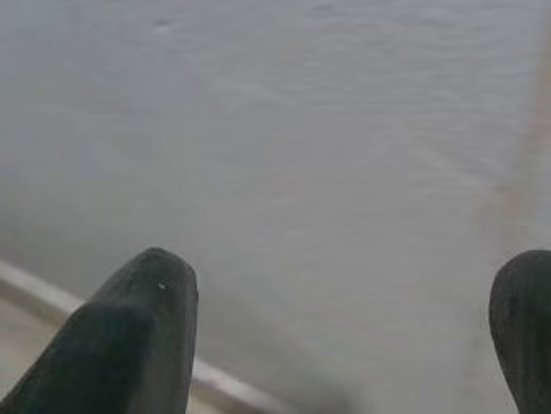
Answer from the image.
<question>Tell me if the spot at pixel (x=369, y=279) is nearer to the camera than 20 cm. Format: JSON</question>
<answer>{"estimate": false}</answer>
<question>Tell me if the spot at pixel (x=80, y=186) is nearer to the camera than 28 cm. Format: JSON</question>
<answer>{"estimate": false}</answer>
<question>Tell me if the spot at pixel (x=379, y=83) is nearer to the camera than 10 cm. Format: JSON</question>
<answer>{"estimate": false}</answer>
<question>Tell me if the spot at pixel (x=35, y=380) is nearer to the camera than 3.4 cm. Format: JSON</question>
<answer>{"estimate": false}</answer>
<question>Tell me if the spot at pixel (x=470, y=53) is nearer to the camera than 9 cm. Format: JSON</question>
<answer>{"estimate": false}</answer>
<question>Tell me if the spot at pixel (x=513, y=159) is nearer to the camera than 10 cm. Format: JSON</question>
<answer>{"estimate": false}</answer>
